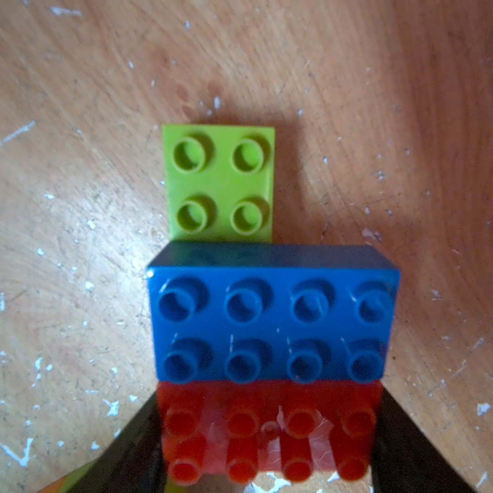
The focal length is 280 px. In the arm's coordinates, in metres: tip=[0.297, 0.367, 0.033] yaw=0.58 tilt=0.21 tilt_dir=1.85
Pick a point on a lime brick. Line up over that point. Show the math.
Lime brick: at (217, 158)
Spot straight below the gripper: (273, 399)
Error right in the picture: about -0.016 m
Error up in the picture: about 0.074 m
Picture right, in the arm's axes = (cos(yaw), sin(yaw)) = (cos(0.58), sin(0.58)) = (0.836, 0.548)
Picture up, in the arm's axes = (-sin(yaw), cos(yaw)) = (-0.548, 0.836)
Move = error right * picture right + error up * picture up = -0.016 * (0.836, 0.548) + 0.074 * (-0.548, 0.836) = (-0.054, 0.053) m
New position = tip + move = (0.297, 0.367) + (-0.054, 0.053) = (0.243, 0.420) m
Length of the move = sqrt((-0.054)^2 + 0.053^2) = 0.076 m
Lined up before the move (within 0.02 m)? 0.076 >= 0.02, so no
